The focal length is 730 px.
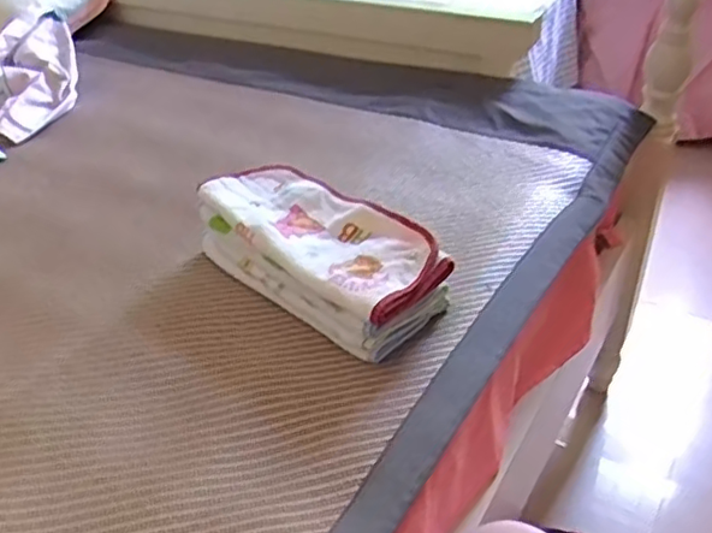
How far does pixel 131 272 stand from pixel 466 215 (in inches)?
14.48

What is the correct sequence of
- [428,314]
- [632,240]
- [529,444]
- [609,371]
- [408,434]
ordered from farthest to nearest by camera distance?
[529,444], [609,371], [632,240], [428,314], [408,434]

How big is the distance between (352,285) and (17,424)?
0.298 meters

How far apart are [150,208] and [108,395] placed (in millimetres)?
291

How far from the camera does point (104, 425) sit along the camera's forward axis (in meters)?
0.589

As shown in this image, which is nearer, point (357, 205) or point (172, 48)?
point (357, 205)

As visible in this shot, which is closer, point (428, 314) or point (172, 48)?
point (428, 314)

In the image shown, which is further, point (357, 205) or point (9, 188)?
point (9, 188)

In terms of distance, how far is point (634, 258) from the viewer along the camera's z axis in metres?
1.090

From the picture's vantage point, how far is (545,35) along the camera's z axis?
5.991 feet

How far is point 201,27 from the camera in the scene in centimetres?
133.3

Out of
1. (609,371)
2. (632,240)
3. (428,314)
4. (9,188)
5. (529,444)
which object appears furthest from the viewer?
(529,444)

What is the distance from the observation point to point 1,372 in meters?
0.632

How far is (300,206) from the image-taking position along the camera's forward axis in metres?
0.719

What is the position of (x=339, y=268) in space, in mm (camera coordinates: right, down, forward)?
(-14, 2, 631)

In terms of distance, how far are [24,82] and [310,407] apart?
778 millimetres

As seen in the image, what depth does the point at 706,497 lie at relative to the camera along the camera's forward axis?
1.840m

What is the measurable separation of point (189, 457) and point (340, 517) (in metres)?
0.132

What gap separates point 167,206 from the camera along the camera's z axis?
849 mm

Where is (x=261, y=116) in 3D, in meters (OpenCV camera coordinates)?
(-0.132, -0.210, 1.009)

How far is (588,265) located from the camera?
85.4cm

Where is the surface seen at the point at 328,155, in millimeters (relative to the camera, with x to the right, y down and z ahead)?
(-35, -143, 939)

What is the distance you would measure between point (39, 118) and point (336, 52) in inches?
18.99
